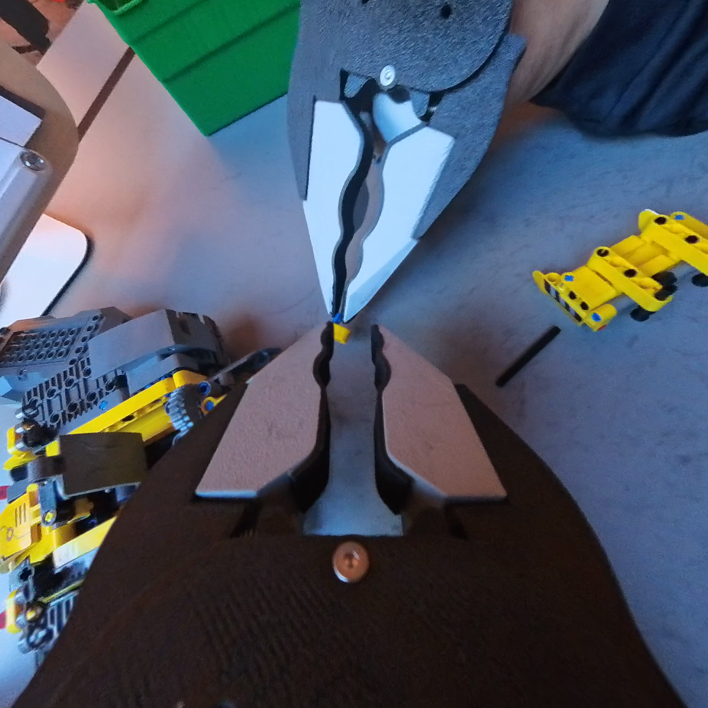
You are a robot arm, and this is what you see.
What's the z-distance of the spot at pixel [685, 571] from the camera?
13.0 centimeters.

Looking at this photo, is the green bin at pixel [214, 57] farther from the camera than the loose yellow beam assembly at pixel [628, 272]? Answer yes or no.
Yes.

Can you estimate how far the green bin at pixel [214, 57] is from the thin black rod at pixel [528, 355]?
32.4 centimeters.

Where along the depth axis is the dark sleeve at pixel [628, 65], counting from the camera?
15.0 centimeters.

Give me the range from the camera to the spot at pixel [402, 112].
13.0 centimeters.

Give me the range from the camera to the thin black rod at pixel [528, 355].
16.6 centimeters.

